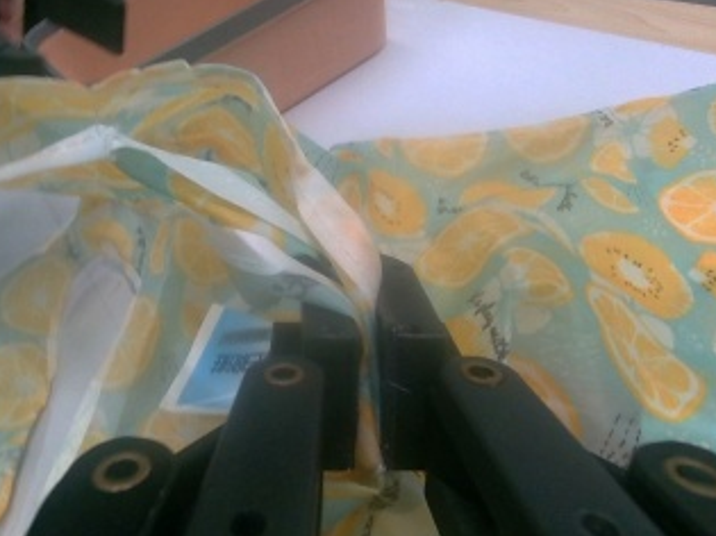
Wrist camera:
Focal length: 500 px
1. Which is closer to where the photo was taken from, point x=555, y=371 or point x=546, y=62?
Point x=555, y=371.
2. Tell me the distance from the camera to point x=603, y=60.
35.6cm.
3. When you look at this picture and think about how far things are from the camera, which would you say is nearer, point x=23, y=255 or point x=464, y=176?
Point x=464, y=176.
4. Checking: how far is point x=439, y=382 from my camera right now?
7.5cm.
